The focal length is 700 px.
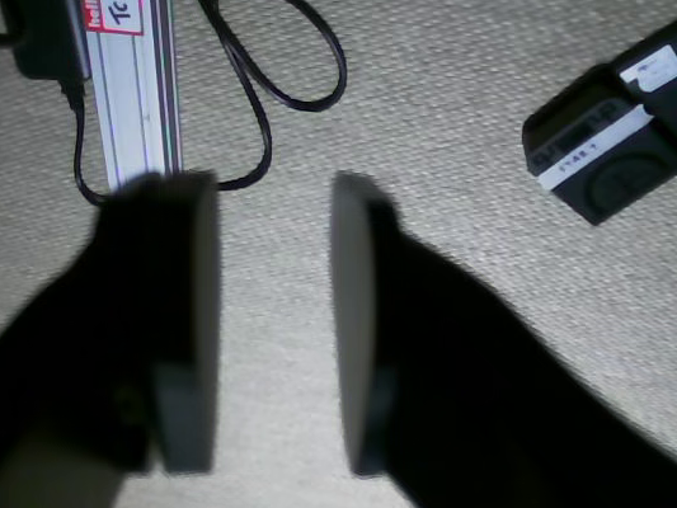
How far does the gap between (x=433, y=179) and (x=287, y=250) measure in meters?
0.187

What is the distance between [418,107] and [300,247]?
8.37 inches

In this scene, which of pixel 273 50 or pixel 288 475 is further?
pixel 288 475

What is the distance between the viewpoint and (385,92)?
69.9 cm

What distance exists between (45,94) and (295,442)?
1.936 feet

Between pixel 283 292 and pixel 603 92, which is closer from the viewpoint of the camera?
pixel 603 92

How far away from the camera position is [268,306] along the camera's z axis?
868 millimetres

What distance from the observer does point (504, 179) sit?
0.746 meters

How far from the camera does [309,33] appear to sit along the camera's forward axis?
67.0cm

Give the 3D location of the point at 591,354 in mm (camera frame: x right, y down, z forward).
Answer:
(306, 124, 881)

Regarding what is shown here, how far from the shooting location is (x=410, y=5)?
0.650 metres

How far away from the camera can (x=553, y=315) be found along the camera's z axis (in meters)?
0.847

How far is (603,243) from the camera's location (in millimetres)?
785

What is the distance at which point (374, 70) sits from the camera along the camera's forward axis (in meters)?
0.687

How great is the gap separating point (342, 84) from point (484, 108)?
14.1 centimetres

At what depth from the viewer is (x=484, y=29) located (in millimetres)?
659

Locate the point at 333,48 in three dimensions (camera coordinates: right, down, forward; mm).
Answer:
(-7, -196, 676)

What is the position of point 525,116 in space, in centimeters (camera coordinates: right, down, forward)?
(17.9, -13.4, 70.4)

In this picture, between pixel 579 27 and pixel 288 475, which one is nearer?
pixel 579 27

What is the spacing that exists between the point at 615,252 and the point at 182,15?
1.704 ft

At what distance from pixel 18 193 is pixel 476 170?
531mm
